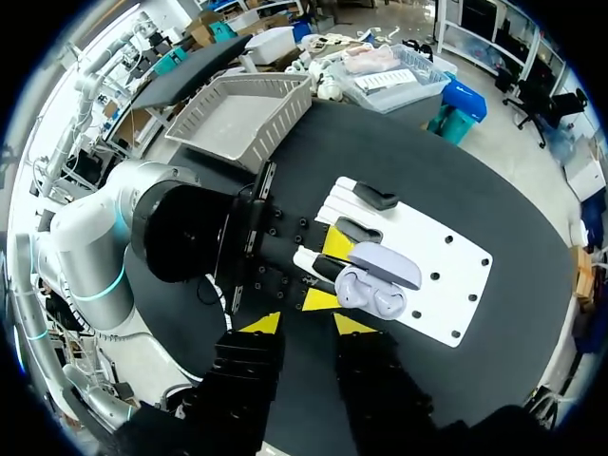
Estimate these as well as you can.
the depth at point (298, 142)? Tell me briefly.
14.2 inches.
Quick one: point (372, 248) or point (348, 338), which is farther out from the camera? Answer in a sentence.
Point (372, 248), it's more distant.
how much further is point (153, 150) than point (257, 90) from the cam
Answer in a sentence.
I'd say 56.5 inches.
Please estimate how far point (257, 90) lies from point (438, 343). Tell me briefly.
Best guess: 26.5 inches.
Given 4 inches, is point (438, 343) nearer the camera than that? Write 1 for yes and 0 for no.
0
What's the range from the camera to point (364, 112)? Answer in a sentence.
I'd estimate 13.6 inches.
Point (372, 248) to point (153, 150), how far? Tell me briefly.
Approximately 115.5 inches.
